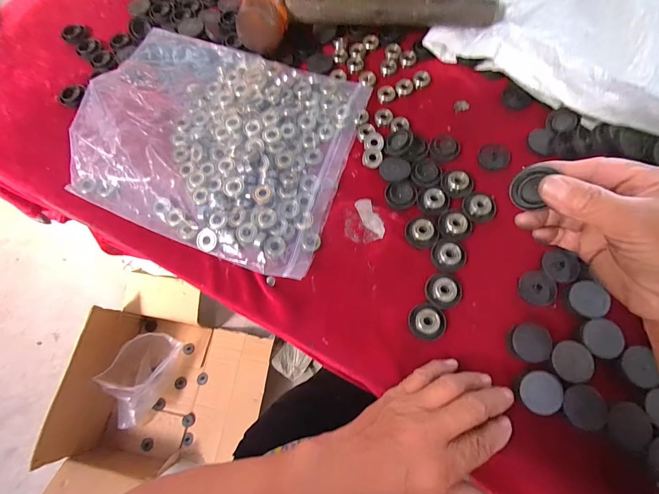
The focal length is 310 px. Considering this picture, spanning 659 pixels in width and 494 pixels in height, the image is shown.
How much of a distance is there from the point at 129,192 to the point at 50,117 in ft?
0.587

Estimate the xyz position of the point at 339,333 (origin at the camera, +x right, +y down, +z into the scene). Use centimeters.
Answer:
(1.0, 8.1, 29.6)

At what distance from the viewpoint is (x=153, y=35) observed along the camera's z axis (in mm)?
388

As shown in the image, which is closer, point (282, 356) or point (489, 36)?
point (489, 36)

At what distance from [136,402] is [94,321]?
24.7cm

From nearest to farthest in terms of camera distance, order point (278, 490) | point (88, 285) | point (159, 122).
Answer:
point (278, 490)
point (159, 122)
point (88, 285)

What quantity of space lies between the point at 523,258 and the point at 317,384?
0.318 metres

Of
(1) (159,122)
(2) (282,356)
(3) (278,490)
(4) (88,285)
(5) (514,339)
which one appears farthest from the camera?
(4) (88,285)

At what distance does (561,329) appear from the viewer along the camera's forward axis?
0.939 feet

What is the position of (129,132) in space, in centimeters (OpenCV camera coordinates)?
(-20.9, -12.1, 32.9)

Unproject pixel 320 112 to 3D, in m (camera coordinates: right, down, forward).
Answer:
(-0.011, -0.158, 0.366)

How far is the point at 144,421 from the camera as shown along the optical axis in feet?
2.817

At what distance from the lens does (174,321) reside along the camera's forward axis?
3.038ft

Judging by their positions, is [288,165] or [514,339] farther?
[288,165]

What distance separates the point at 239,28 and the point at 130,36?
17.1cm

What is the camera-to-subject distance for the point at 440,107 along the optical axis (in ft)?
1.234

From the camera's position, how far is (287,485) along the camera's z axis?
0.234 meters

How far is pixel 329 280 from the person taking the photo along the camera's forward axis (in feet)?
1.018

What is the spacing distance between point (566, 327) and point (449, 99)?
0.278 metres

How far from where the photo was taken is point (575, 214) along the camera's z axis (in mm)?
205

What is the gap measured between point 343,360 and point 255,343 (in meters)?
0.672

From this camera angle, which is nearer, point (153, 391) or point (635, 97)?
point (635, 97)

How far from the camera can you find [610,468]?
10.15 inches
